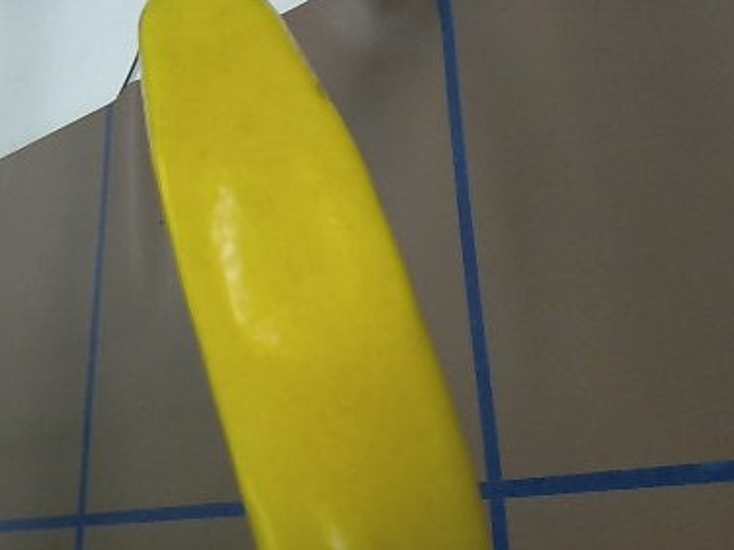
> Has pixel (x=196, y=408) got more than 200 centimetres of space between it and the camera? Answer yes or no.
no
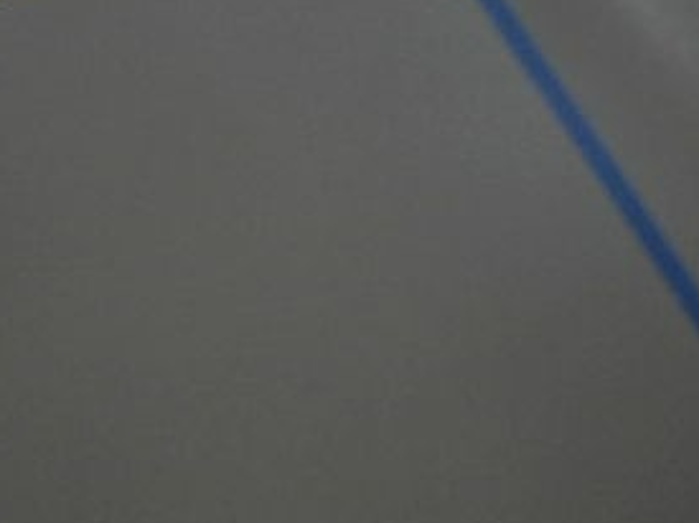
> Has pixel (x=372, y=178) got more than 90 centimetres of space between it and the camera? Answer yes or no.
no
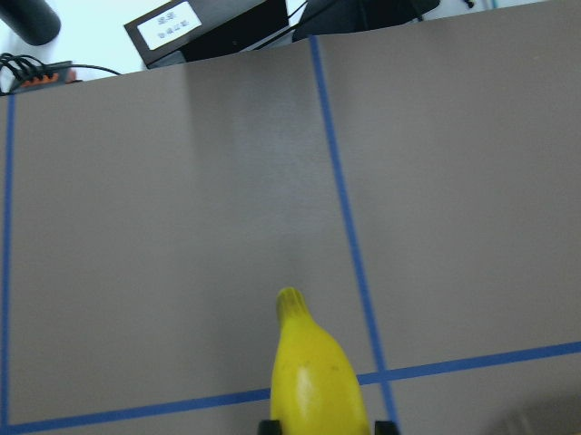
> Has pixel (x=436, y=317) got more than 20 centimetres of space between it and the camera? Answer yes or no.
yes
